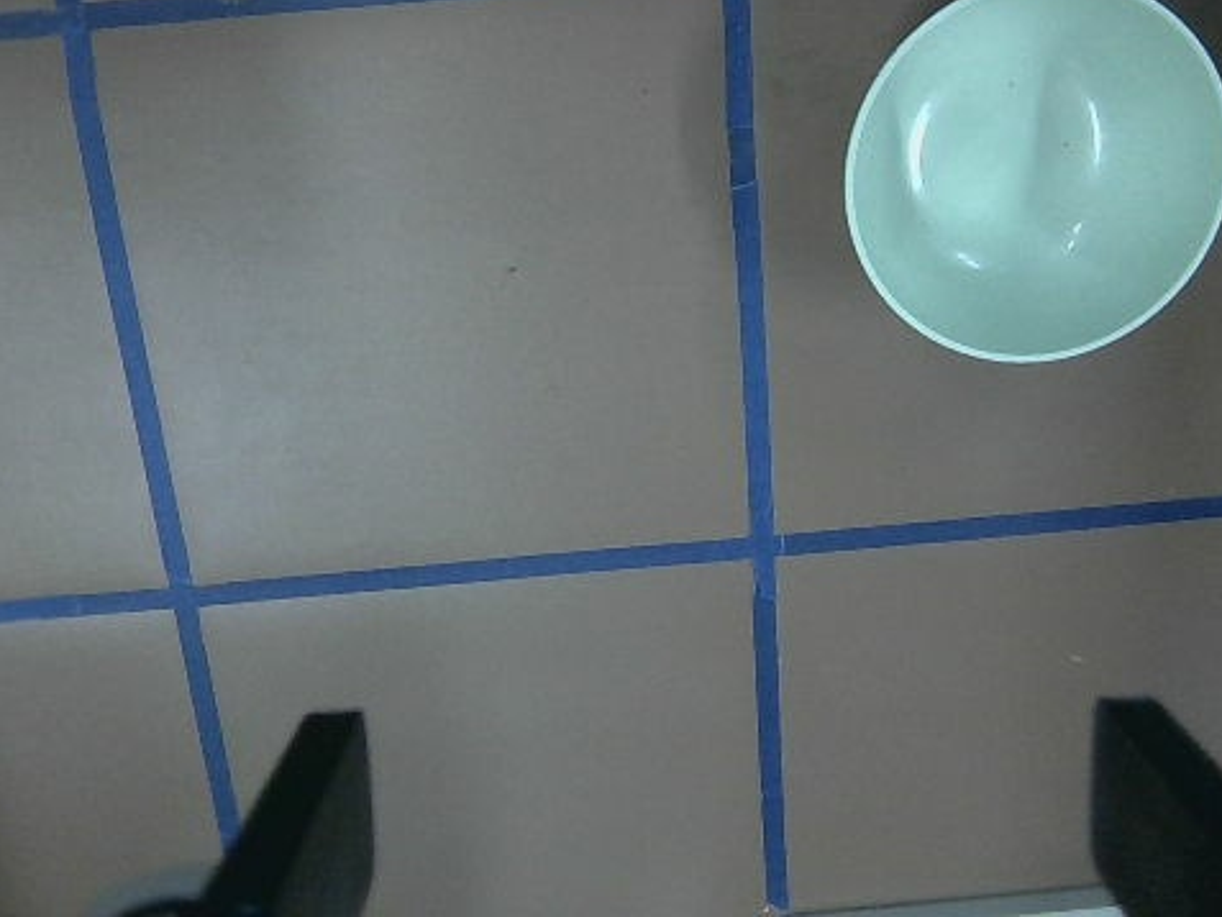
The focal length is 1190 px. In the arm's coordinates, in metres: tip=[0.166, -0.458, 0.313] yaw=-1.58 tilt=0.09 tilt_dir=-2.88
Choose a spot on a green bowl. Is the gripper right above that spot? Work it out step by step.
Green bowl: at (1043, 137)
Where the gripper would land: (646, 287)
Offset right in the image ≈ 0.152 m
Offset up in the image ≈ 0.056 m
Image right, in the arm's axes = (cos(yaw), sin(yaw)) = (cos(-1.58), sin(-1.58)) = (-0.009, -1.000)
Image up, in the arm's axes = (-sin(yaw), cos(yaw)) = (1.000, -0.009)
Move = offset right × image right + offset up × image up = 0.152 × (-0.009, -1.000) + 0.056 × (1.000, -0.009) = (0.055, -0.153) m
New position = tip + move = (0.166, -0.458) + (0.055, -0.153) = (0.221, -0.611) m
Length of the move = √(0.055² + (-0.153)²) = 0.163 m
Lined up (within 0.02 m)? 0.163 ≥ 0.02, so no
